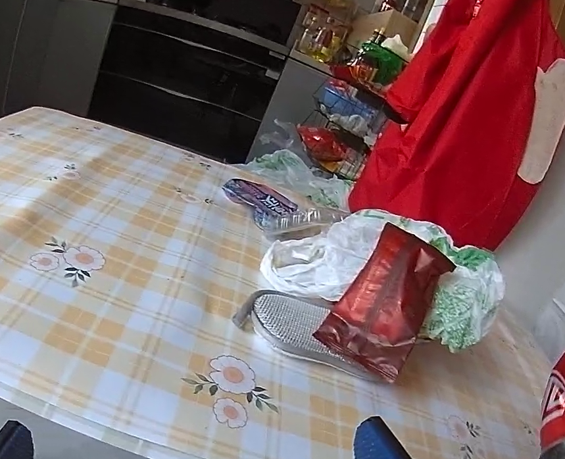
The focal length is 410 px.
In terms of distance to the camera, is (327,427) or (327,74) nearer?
(327,427)

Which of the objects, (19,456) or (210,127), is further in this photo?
(210,127)

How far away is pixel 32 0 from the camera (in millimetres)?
1394

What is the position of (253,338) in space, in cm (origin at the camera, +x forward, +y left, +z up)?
(35.1, 2.5, -9.6)

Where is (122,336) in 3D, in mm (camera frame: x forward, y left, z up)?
(279, 120, -79)

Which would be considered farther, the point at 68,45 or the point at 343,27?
the point at 343,27

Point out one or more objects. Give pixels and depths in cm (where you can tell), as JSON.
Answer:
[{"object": "red cloth", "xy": [464, 87], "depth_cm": 70.3}, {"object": "dark red snack bag", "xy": [381, 304], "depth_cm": 35.4}, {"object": "table", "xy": [75, 290], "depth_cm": 29.7}, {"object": "clear plastic bottle", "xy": [273, 208]}]

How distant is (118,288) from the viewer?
1.063 ft

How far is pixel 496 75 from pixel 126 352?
0.794m

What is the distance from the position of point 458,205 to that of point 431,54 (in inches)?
12.95

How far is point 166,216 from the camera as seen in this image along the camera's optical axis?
472 mm

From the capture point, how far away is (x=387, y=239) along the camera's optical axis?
0.390 meters

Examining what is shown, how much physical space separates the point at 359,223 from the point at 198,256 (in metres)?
0.185

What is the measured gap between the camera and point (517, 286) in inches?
34.49

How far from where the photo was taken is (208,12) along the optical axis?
7.052 feet

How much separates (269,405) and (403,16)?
1898mm

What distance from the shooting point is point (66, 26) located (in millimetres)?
1731

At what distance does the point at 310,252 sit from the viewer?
44.4cm
